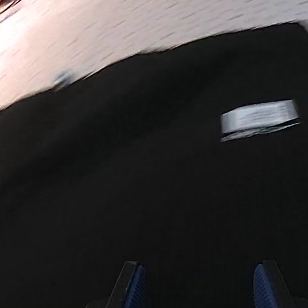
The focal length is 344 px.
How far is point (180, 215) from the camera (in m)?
0.214
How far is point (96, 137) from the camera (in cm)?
28.9
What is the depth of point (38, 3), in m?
0.646
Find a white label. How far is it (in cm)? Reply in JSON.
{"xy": [260, 118], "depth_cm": 23.8}
